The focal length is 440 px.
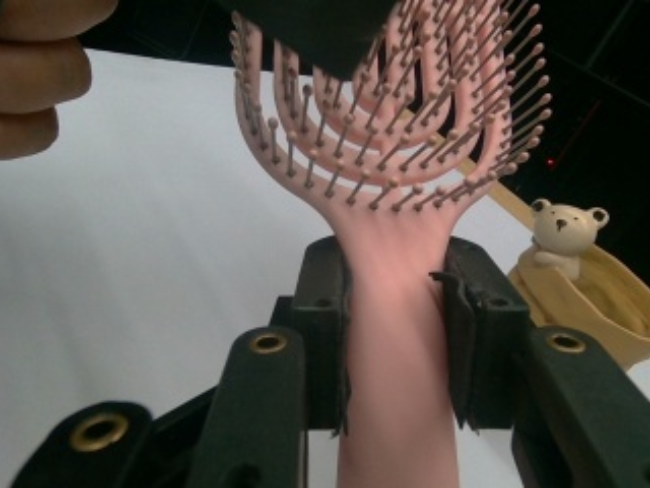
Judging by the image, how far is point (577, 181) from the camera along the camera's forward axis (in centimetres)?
165.8

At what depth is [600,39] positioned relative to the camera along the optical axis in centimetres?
153.6

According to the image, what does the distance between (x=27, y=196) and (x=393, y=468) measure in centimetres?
23.9

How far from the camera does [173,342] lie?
0.201 metres

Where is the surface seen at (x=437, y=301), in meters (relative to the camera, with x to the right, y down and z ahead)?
(0.023, 0.012, 0.087)

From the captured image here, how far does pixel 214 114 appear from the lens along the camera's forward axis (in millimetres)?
378

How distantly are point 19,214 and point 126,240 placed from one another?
0.051 m

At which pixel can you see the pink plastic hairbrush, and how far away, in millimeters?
(397, 336), 84 millimeters

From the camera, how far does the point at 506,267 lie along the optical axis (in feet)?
1.141

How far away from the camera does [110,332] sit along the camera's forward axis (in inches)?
7.69

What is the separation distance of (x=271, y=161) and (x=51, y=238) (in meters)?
0.178

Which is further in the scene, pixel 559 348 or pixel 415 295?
pixel 415 295

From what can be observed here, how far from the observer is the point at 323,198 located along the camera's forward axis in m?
0.092

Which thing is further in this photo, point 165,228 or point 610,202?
point 610,202

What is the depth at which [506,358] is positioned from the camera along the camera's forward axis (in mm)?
71

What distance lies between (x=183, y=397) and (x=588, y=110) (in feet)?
6.334

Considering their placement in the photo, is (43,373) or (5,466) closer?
(5,466)

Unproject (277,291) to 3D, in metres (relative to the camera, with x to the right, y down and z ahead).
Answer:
(-0.026, 0.026, 0.245)
